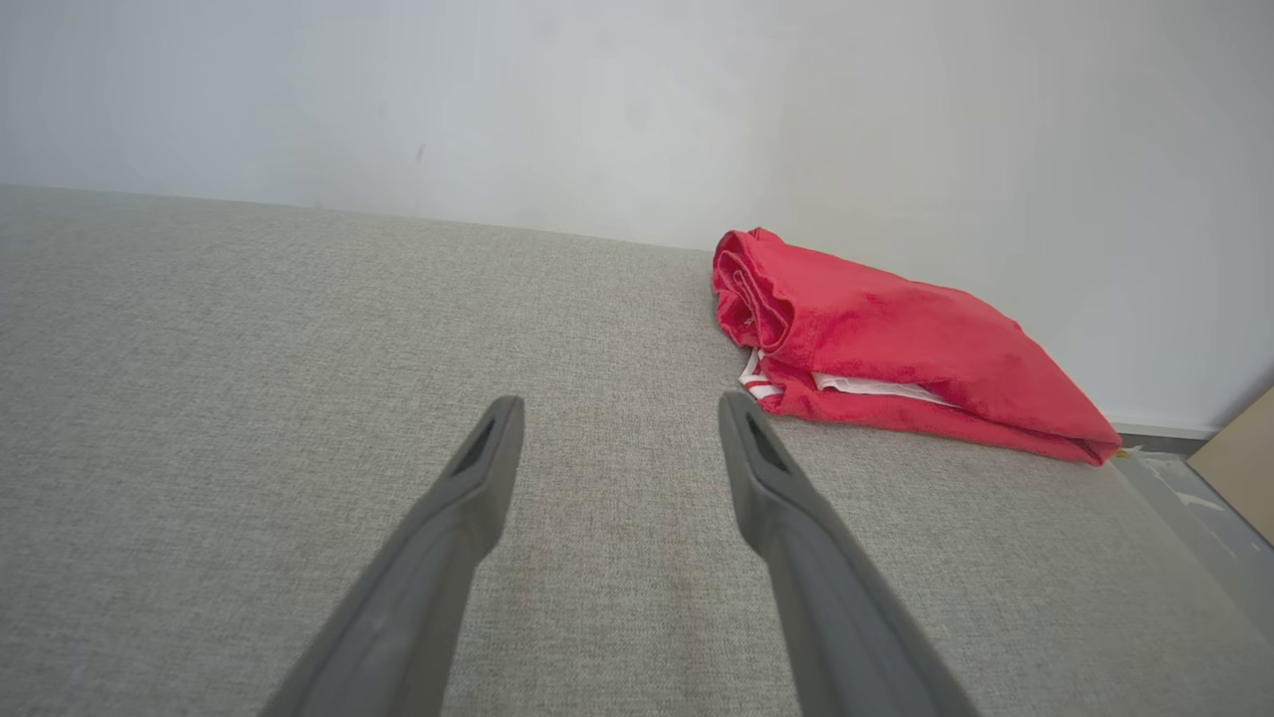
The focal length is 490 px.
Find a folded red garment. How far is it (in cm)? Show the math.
Pixel: (896, 340)
Endpoints: (717, 305), (1113, 429)
Size in pixels = √((1113 − 717)² + (429 − 305)²) = 415 px
Actual size ≈ 22.2 cm
Distance from the camera = focal length × actual size / size in pixels = 490 × 22.2 / 415 = 26.2 cm
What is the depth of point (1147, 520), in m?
0.228
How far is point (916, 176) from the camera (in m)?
0.507
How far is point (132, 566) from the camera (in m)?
0.139
